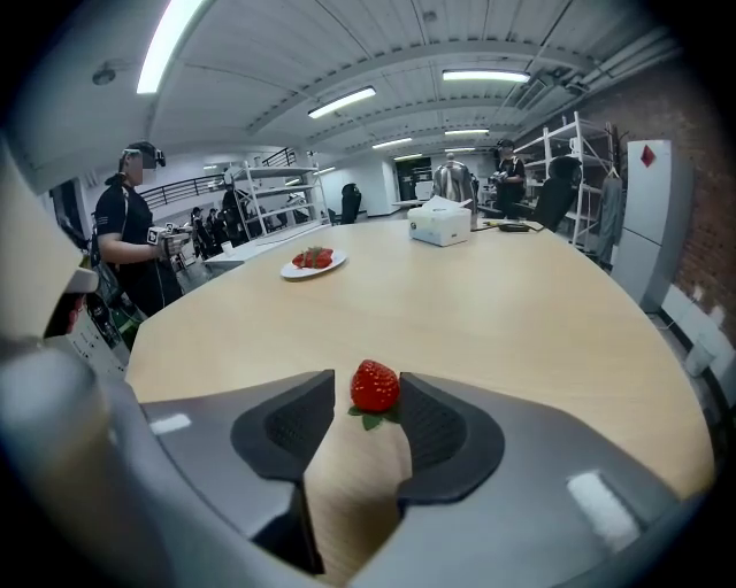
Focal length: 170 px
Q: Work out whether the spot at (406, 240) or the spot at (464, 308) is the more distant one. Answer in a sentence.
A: In this photo, of the spot at (406, 240) and the spot at (464, 308), the more distant one is the spot at (406, 240).
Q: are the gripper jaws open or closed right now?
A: The jaws are open, with a gap between them.
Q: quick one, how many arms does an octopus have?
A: An octopus has eight arms.
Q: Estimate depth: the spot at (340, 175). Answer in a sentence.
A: Along the camera's viewing axis, the spot at (340, 175) is 4.995 m out.
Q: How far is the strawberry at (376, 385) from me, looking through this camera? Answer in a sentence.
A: The strawberry at (376, 385) has a depth from the camera of 0.097 m.
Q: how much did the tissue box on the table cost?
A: Can't tell its price from a photo.
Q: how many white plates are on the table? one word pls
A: One
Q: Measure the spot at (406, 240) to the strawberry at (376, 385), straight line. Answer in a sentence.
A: The 3D distance between the spot at (406, 240) and the strawberry at (376, 385) comes to 0.407 m.
